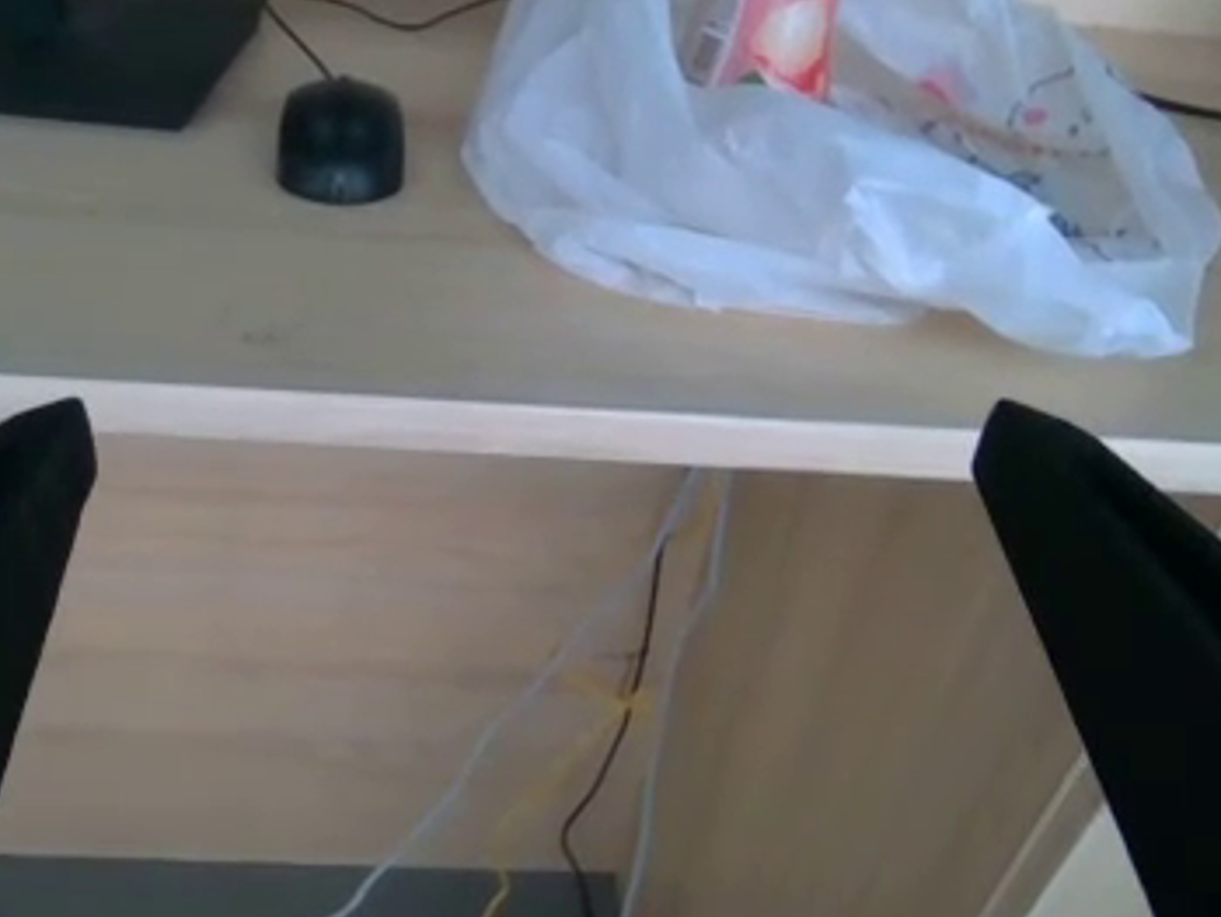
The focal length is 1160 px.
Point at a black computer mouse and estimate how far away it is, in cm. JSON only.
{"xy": [340, 165], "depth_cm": 45.2}
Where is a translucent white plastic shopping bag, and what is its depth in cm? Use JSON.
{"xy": [985, 193], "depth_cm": 34.3}
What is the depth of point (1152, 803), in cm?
10.1
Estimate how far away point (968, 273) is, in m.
0.360
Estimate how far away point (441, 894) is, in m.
1.273
